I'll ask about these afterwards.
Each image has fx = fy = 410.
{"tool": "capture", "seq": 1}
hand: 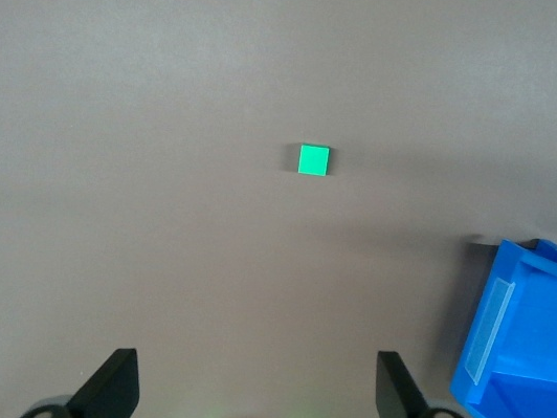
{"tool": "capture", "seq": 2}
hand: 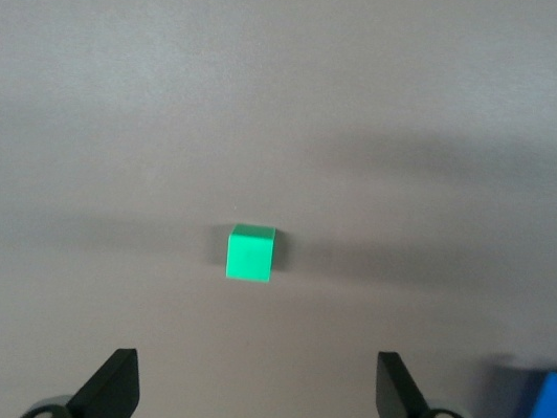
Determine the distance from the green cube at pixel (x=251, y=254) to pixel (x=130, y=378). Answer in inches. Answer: 7.1
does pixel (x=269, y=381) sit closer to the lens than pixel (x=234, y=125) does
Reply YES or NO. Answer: NO.
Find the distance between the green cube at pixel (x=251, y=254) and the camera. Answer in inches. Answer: 12.5
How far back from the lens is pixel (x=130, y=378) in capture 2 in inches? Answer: 5.6
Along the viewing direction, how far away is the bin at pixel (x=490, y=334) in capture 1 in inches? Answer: 20.9
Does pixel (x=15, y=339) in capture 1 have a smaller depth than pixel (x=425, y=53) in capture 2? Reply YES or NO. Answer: NO.
